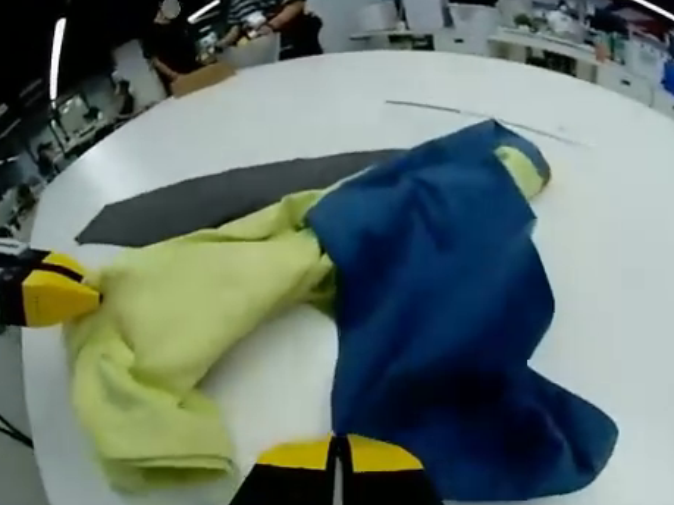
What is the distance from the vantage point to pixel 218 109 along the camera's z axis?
64.9 cm

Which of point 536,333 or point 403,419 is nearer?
point 403,419

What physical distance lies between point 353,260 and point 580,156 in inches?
11.23

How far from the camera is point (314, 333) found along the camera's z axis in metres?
0.15

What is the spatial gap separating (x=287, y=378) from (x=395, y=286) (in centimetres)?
6.9

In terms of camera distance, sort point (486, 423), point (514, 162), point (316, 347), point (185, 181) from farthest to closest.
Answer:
point (185, 181), point (514, 162), point (316, 347), point (486, 423)

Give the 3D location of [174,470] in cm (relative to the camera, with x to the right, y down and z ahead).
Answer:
(-7.9, 10.2, 10.7)

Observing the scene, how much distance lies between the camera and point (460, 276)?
0.15m

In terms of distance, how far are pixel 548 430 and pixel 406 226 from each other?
12.3 cm

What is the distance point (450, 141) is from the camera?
0.21 metres

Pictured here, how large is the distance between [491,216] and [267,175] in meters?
0.21

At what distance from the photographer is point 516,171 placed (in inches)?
7.20

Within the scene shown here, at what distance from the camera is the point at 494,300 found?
13.4cm

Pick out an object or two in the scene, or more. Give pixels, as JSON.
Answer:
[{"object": "white table", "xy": [668, 207]}]

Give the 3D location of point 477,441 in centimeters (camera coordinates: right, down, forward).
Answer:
(5.3, 6.8, 9.1)

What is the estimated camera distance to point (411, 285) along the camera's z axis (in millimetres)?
149

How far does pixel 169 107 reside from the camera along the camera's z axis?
1.04 metres
